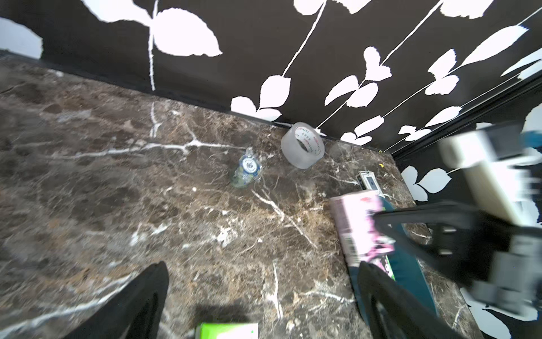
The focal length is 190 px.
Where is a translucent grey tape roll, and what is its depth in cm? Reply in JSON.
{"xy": [302, 156], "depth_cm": 43.1}
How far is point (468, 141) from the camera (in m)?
0.181
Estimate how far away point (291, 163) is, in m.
0.451
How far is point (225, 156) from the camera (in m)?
0.368
